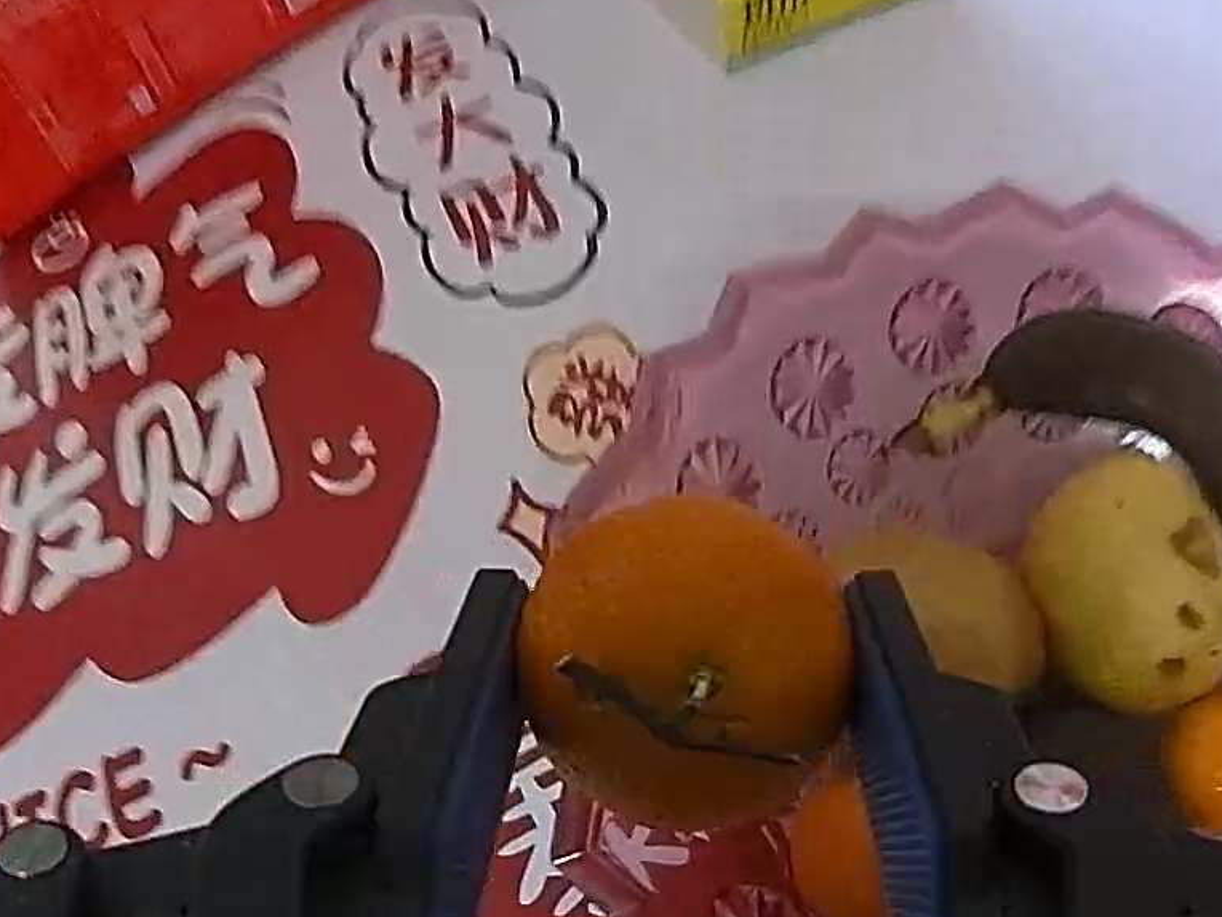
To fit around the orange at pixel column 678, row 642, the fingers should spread 0.037 m.
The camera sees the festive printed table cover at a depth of 0.334 m.
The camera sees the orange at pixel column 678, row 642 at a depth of 0.098 m.
